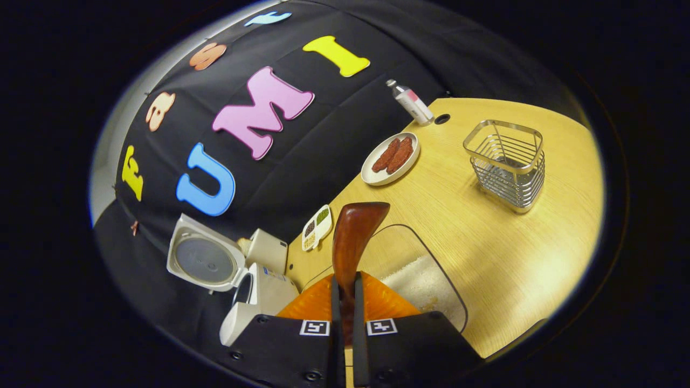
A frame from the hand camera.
### Which of the wooden spoon at (353, 242) and point (319, 185) is at the front, depth-wise?
the wooden spoon at (353, 242)

### Tell me the distance from the viewpoint to point (418, 105).
39.6 cm

### Say how far the wooden spoon at (353, 242) is from point (318, 275).
37.6 cm

### Straight-line distance, point (418, 105) to point (261, 112)?
55.5 cm

### Find the depth of point (261, 112).
53.8 cm

### depth of point (305, 96)
54.4 cm

